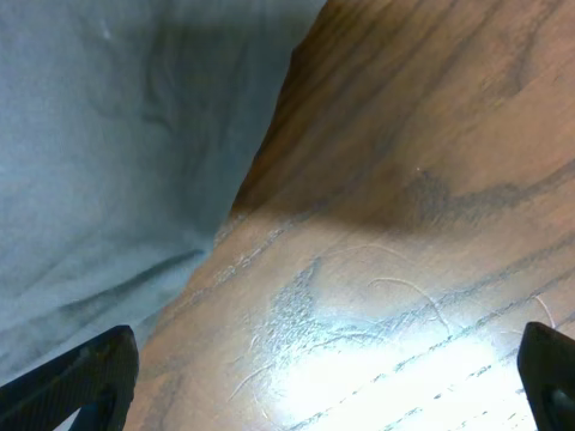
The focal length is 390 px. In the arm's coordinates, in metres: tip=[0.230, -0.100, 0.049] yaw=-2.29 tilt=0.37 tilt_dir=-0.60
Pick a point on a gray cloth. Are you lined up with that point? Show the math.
Gray cloth: at (110, 93)
Going straight down, the gripper lands at: (332, 291)
Error right in the picture ≈ -0.088 m
Error up in the picture ≈ 0.080 m
Picture right, in the arm's axes = (cos(yaw), sin(yaw)) = (cos(-2.29), sin(-2.29)) = (-0.659, -0.752)
Picture up, in the arm's axes = (-sin(yaw), cos(yaw)) = (0.752, -0.659)
Move = error right × picture right + error up × picture up = -0.088 × (-0.659, -0.752) + 0.080 × (0.752, -0.659) = (0.118, 0.013) m
Target = tip + move = (0.230, -0.100) + (0.118, 0.013) = (0.348, -0.087) m
Length of the move = √(0.118² + 0.013²) = 0.119 m
Lined up (within 0.02 m)? 0.119 ≥ 0.02, so no
